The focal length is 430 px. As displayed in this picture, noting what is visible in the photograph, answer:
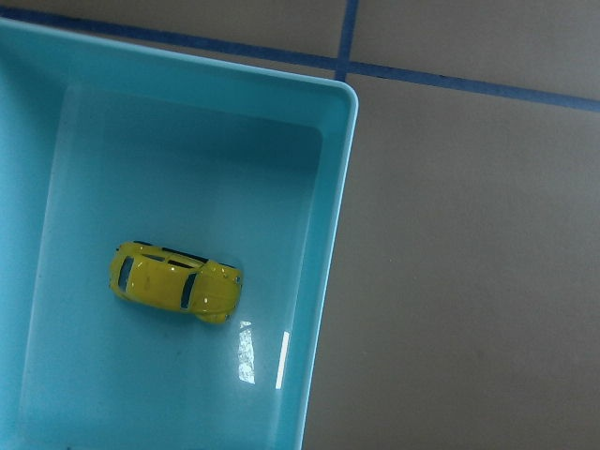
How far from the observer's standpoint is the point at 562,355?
0.392m

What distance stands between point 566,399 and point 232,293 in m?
0.318

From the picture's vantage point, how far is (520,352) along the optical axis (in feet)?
1.281

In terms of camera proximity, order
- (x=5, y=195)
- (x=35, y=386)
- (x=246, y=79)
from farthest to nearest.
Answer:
(x=35, y=386)
(x=5, y=195)
(x=246, y=79)

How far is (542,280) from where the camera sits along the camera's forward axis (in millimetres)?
390

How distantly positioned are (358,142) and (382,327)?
16.5 centimetres

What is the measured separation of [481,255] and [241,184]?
8.73 inches

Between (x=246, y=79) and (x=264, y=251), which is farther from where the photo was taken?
(x=264, y=251)

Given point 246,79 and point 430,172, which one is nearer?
point 246,79

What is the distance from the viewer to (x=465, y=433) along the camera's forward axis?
1.277ft

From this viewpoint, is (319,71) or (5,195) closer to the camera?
(5,195)

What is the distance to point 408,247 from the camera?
0.384 m

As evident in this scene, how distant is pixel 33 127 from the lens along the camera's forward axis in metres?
0.333

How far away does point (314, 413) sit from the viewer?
38.3 centimetres

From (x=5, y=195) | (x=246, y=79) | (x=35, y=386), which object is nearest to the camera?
(x=246, y=79)

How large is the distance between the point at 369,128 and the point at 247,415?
0.895ft

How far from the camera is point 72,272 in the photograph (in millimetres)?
370

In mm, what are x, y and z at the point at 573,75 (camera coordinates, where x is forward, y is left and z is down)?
(385, -242, -132)

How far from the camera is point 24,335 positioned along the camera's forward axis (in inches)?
14.35

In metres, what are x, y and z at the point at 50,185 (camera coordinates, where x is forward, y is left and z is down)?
(0.366, 0.212, -0.033)

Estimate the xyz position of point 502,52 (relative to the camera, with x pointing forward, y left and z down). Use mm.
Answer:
(382, -177, -151)

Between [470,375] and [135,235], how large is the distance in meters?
0.320

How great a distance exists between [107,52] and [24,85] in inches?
3.39
